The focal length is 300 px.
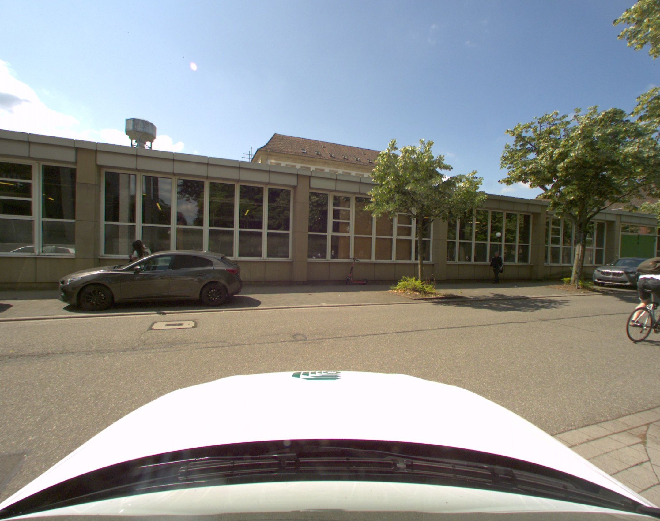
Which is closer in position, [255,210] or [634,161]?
[634,161]

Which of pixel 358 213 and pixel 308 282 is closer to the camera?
pixel 308 282

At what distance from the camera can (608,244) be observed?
869 inches

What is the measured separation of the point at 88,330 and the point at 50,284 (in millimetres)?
6384

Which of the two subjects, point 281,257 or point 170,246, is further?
point 281,257

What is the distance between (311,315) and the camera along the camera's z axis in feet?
23.7

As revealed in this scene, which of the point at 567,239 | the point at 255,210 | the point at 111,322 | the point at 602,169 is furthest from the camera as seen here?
the point at 255,210

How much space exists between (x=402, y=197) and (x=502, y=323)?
15.9 feet

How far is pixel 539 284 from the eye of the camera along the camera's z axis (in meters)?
17.5

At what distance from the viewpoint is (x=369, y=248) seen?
14553 mm

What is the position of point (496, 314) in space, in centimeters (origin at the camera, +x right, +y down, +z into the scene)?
(452, 145, 845)

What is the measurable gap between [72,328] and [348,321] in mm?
5527

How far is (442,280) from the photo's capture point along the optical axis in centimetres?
1575

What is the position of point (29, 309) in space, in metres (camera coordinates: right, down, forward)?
(-7.17, 1.15, 6.67)

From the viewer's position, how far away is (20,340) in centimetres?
458

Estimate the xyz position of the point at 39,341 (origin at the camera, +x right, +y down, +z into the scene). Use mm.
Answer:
(-4737, 1307, 4559)

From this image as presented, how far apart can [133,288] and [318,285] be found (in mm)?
7526

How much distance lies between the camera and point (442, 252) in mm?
15623

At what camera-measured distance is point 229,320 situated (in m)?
6.58

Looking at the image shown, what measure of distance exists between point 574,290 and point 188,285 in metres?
16.5

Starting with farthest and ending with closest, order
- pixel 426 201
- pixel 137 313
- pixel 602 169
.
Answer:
pixel 602 169 > pixel 426 201 > pixel 137 313

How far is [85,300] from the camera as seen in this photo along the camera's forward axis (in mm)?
6676

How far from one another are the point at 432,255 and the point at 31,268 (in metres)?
16.6
